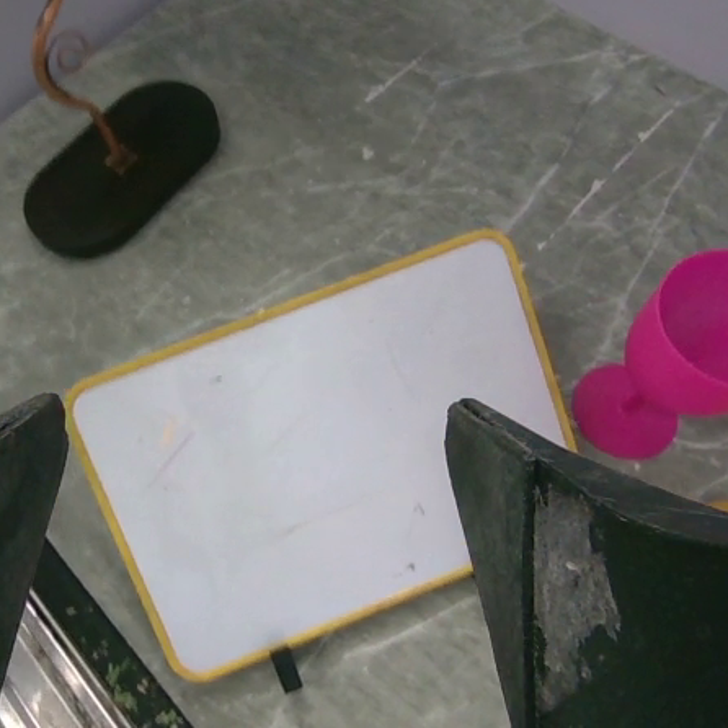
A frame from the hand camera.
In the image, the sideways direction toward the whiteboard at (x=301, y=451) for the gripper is right.
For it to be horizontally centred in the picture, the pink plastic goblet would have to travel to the left.
